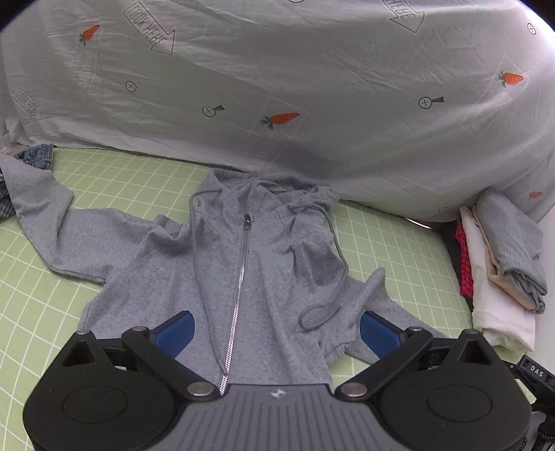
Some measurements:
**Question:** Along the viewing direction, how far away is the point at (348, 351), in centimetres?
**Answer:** Approximately 31.8 cm

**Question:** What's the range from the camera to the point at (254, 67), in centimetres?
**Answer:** Approximately 34.7 cm

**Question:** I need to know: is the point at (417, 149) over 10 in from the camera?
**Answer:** Yes

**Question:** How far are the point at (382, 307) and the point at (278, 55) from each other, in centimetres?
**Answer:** Approximately 44.0 cm

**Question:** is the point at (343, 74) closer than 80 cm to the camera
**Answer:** Yes

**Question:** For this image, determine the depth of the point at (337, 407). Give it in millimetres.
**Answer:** Approximately 53 mm

